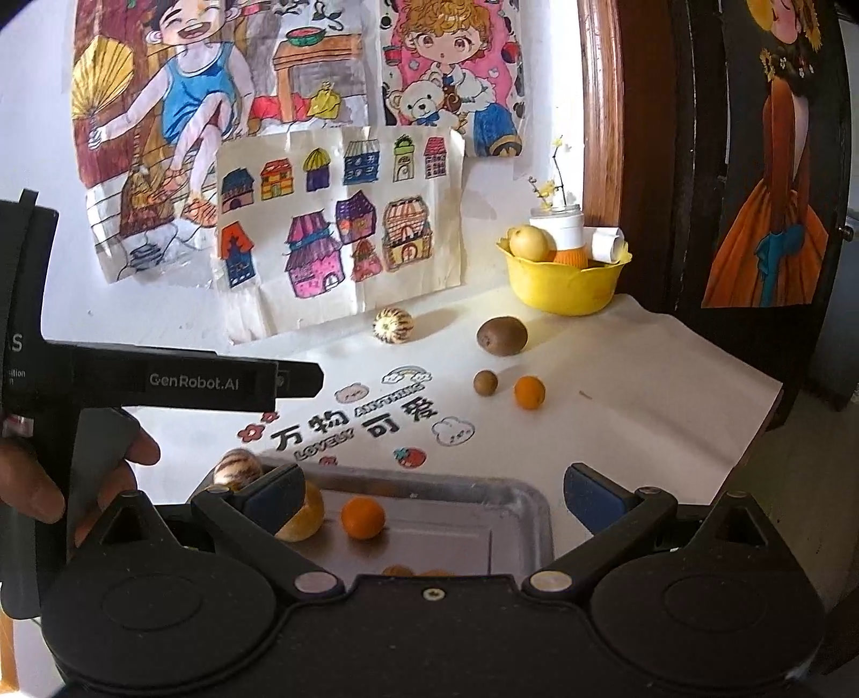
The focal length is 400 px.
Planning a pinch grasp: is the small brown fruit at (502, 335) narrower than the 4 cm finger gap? Nope
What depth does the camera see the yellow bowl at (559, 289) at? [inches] 21.4 in
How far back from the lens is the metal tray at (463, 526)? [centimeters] 30.2 cm
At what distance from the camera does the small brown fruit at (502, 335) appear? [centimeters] 48.6 cm
